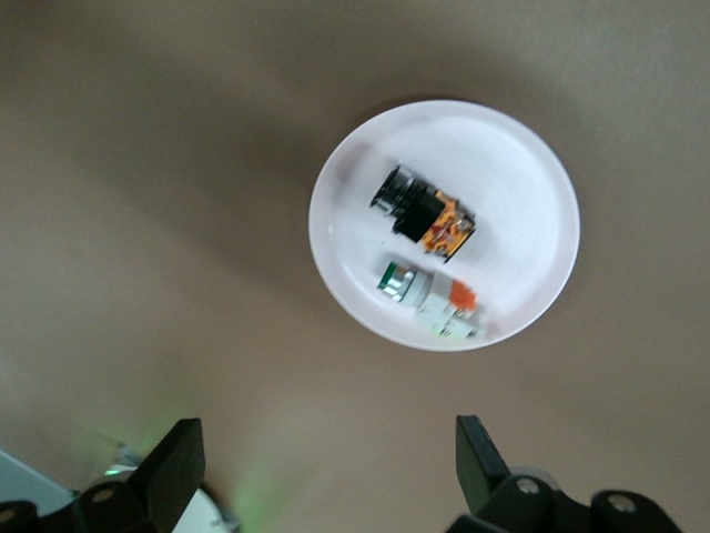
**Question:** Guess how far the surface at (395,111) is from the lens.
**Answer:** The camera is 10.8in from the surface at (395,111).

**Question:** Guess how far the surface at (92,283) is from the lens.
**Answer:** The camera is 17.2in from the surface at (92,283).

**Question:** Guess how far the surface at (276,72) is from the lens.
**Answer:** The camera is 11.7in from the surface at (276,72).

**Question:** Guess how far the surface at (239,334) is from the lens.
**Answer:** The camera is 16.3in from the surface at (239,334).

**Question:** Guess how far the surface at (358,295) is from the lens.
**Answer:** The camera is 13.6in from the surface at (358,295).

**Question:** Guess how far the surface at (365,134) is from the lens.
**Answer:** The camera is 11.3in from the surface at (365,134).

